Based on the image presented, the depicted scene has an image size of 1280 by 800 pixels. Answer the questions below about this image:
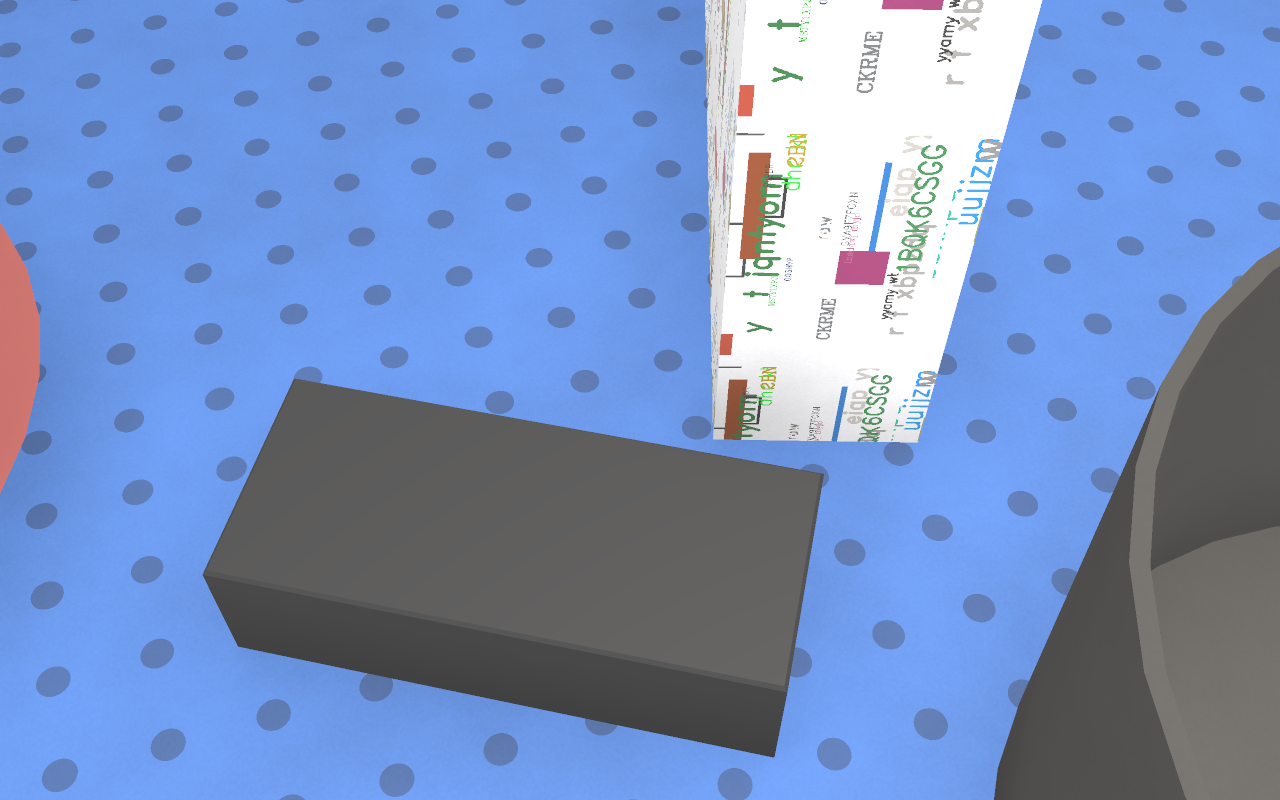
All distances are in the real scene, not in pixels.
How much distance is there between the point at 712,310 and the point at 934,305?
7.4cm

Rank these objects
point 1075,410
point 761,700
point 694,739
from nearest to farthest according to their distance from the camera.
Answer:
point 761,700 < point 694,739 < point 1075,410

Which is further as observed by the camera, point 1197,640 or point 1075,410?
point 1075,410

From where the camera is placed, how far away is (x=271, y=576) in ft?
0.955

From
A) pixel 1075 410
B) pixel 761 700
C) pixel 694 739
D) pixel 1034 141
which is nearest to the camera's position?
pixel 761 700

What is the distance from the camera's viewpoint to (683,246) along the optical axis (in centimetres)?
39.5

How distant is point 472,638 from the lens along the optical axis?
0.288m

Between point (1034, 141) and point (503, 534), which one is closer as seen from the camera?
point (503, 534)

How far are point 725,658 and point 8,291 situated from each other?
0.701 feet

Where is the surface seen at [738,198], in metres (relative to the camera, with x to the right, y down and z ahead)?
(0.020, -0.041, 0.286)

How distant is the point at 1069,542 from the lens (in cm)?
33.7

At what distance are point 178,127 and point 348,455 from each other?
0.167 meters

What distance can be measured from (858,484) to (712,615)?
0.250 ft

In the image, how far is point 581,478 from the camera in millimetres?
306

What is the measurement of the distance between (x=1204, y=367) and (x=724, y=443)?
0.138 metres

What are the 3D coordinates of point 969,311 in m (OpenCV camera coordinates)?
(0.090, -0.024, 0.381)

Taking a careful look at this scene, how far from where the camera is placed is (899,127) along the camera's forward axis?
0.884ft

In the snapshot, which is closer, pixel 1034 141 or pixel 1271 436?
pixel 1271 436

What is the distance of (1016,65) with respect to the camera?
0.257 metres

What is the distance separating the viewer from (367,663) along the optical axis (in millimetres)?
310

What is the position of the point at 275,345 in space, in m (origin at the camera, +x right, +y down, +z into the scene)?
(-0.098, -0.015, 0.373)

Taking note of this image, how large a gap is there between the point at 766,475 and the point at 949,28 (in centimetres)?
10.4

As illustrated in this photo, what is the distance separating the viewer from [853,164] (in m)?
0.278
